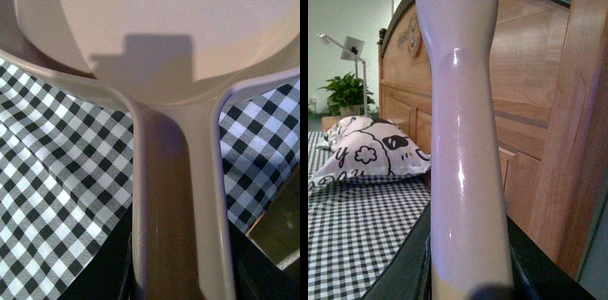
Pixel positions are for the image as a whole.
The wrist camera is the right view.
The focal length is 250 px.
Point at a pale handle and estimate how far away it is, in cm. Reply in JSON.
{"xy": [465, 124], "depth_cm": 8.5}
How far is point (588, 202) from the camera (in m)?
0.353
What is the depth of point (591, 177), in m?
0.339
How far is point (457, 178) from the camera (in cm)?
7.8
